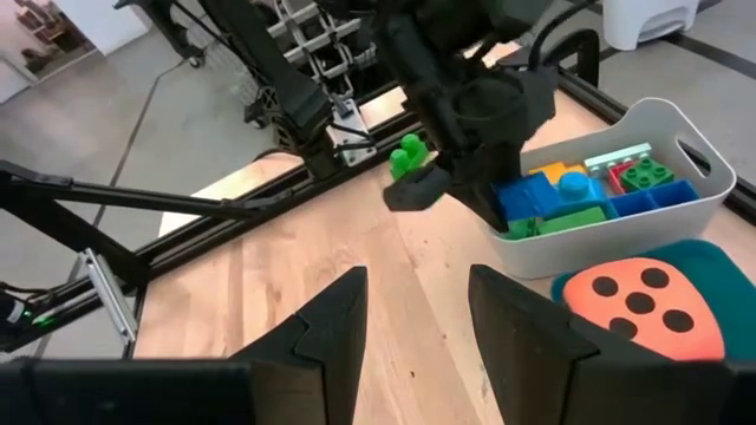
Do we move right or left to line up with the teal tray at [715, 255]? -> right
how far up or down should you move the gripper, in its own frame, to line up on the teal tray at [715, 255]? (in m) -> down 0.070
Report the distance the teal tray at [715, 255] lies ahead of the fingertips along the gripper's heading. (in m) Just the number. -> 0.155
